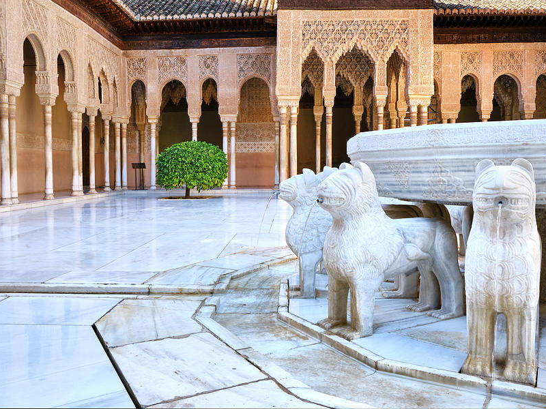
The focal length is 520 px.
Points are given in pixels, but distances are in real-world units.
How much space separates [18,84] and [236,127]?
33.6ft

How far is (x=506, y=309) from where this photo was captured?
2.08 m

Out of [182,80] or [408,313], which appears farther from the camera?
[182,80]

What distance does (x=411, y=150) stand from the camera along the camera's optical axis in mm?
2665

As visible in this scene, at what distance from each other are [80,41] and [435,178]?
14.0 meters

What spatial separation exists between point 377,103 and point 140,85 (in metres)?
9.20

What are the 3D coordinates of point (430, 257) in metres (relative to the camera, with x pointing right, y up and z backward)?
(0.86, -0.29, -2.83)

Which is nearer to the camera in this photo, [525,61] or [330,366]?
[330,366]

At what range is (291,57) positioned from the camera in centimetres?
1506

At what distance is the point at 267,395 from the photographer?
188 cm

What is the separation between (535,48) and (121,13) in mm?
13485

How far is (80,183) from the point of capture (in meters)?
14.9

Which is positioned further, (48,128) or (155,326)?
(48,128)

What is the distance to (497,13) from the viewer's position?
16.4m

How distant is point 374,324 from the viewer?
9.16ft

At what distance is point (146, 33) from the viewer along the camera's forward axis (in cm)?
1776

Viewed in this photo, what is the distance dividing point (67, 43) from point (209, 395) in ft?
45.3

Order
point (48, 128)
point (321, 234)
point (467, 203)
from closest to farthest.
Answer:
point (467, 203), point (321, 234), point (48, 128)

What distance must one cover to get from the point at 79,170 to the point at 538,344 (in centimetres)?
1408

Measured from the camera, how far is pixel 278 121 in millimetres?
18282

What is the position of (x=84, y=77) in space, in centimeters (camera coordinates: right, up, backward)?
(-537, 363, -1478)

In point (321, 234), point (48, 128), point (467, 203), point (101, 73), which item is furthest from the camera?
point (101, 73)

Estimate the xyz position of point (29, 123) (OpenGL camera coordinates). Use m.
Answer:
(-7.51, 2.49, -15.93)
